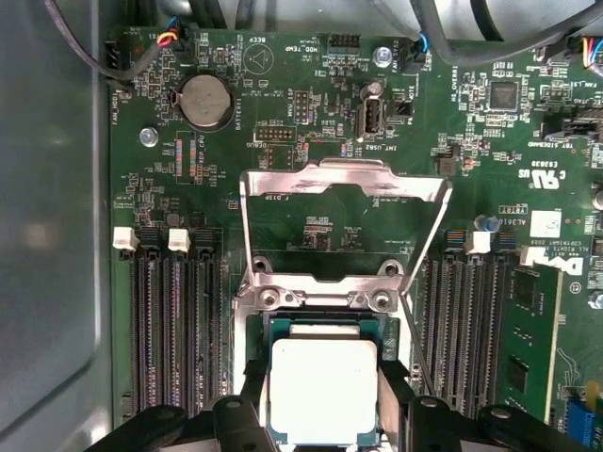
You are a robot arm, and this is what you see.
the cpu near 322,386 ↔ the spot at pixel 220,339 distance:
4.8cm
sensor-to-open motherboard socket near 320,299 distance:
15.5cm
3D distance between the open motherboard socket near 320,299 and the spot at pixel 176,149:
8.7cm
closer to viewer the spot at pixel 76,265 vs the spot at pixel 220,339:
The spot at pixel 76,265
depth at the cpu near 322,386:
14.8cm
